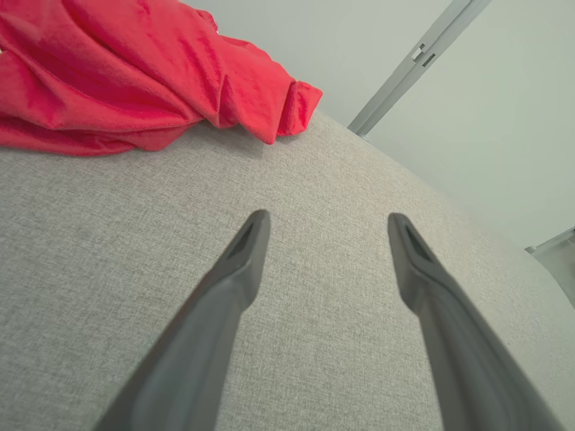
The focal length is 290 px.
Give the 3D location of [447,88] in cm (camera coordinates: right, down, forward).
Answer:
(37.9, -30.2, 64.6)

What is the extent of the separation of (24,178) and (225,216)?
0.110 m

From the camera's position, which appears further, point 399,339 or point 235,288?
point 399,339

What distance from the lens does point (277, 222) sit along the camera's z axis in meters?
0.232

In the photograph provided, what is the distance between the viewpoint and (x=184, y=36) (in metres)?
0.194

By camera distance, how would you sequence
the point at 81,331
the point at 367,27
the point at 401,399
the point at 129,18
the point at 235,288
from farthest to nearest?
the point at 367,27 → the point at 401,399 → the point at 129,18 → the point at 81,331 → the point at 235,288

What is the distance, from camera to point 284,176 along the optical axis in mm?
267

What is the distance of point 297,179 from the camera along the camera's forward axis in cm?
27.5

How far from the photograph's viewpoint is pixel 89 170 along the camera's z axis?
0.183m

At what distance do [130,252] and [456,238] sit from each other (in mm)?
397

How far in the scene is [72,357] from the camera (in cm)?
13.7

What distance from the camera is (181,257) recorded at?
182 millimetres

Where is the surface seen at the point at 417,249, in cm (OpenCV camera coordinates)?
(3.9, 1.0, 8.5)

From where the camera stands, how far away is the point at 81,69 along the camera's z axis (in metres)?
0.159

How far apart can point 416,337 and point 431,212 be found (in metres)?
0.213

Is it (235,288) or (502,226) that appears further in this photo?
(502,226)

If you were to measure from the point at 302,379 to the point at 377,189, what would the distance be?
0.233 metres

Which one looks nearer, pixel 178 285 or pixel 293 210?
pixel 178 285

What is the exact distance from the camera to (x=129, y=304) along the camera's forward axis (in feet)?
0.514

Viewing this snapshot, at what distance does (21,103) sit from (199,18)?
0.128 m

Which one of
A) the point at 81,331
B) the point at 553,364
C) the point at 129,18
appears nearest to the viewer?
the point at 81,331

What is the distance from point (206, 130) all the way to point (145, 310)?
15.3cm

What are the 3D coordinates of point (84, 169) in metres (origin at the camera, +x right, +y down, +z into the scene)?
(-0.121, -0.028, 0.182)
